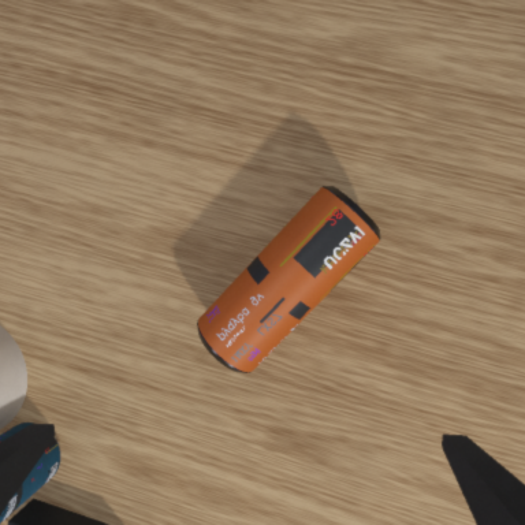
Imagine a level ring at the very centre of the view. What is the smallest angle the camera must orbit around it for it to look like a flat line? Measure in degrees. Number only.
82
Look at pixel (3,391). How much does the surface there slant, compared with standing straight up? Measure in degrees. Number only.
0
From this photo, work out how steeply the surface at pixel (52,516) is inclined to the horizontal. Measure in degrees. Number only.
90
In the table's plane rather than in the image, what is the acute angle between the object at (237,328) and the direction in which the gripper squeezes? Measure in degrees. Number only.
47
